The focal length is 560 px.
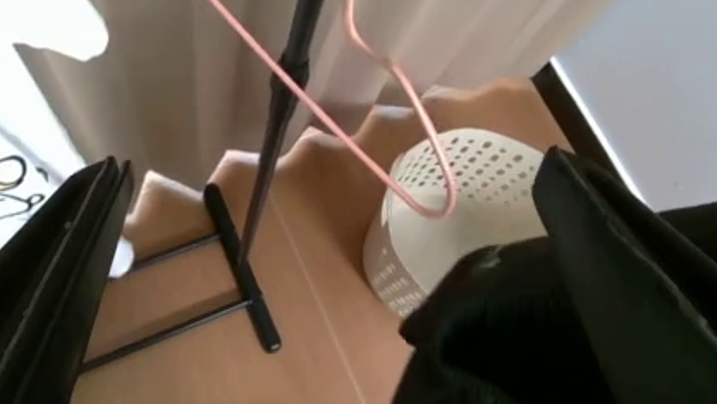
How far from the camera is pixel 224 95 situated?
3.315 feet

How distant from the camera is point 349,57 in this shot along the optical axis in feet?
3.58

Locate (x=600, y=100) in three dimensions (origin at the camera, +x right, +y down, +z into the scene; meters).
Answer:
(0.609, -0.259, 1.482)

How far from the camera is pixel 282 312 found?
1.23 meters

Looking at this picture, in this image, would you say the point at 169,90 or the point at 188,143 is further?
the point at 188,143

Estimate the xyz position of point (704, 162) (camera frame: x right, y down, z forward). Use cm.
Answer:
(75.3, -8.8, 130.9)

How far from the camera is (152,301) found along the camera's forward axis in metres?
1.16

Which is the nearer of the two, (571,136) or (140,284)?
(140,284)

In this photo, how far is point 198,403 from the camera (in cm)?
112.2

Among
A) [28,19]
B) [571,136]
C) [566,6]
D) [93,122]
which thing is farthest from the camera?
[571,136]

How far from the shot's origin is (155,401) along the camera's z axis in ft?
3.62

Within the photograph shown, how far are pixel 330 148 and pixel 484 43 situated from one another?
1.416 ft

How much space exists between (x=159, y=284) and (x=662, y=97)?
1200 mm

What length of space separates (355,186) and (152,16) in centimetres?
76.0

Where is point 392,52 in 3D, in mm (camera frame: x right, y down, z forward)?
(64, -279, 1047)

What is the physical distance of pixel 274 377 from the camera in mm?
1177

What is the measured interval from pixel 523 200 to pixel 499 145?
16.3 centimetres

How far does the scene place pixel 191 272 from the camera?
3.940ft

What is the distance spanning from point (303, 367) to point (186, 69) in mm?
691

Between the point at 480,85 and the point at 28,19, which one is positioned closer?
the point at 28,19

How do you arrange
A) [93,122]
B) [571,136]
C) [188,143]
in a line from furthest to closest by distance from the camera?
[571,136] → [188,143] → [93,122]

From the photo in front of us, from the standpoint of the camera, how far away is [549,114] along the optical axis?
5.351ft

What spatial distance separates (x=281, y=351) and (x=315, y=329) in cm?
9.0
